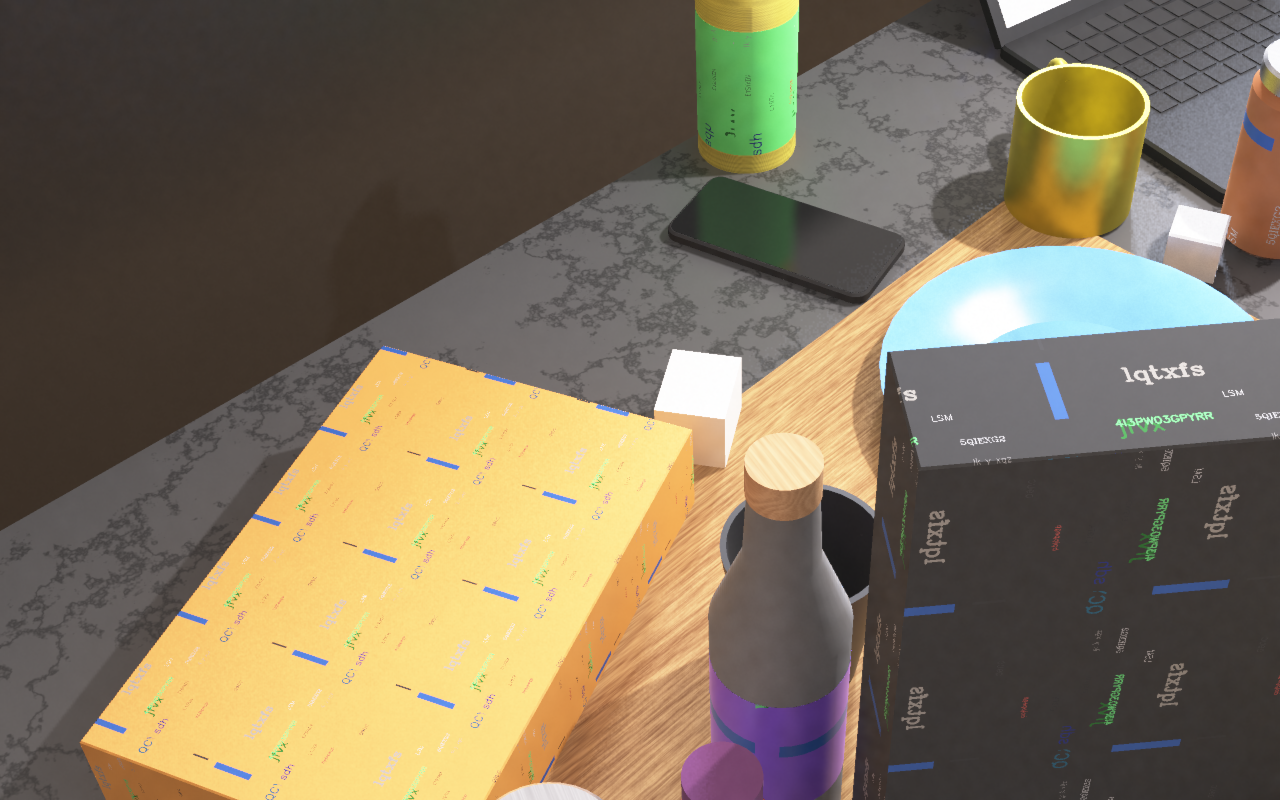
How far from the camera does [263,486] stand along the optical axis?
3.218 feet

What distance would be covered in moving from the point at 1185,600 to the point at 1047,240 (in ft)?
1.735

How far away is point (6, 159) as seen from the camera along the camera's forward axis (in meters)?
1.023

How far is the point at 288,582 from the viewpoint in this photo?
851 millimetres

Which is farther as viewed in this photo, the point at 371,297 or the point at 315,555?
the point at 371,297

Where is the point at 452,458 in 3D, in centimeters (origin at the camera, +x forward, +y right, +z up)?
(90.6, -9.7, -3.0)

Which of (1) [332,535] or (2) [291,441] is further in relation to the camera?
(2) [291,441]

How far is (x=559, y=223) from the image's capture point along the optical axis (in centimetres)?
113.7

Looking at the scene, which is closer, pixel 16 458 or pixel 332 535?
pixel 332 535

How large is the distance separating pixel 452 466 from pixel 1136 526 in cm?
41.9

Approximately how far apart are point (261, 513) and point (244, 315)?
1.178ft

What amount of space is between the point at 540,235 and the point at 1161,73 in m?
0.448

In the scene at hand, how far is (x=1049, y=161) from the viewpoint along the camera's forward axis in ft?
3.501

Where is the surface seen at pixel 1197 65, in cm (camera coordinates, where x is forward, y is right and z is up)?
(121.1, 38.7, 23.2)

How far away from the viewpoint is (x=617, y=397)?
1020 mm

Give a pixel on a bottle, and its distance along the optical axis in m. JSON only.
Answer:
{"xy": [783, 630], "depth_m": 0.692}

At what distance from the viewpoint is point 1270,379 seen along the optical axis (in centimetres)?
56.8

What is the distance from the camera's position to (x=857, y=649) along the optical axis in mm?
837

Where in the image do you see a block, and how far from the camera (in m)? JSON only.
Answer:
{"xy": [702, 402], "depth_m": 0.954}
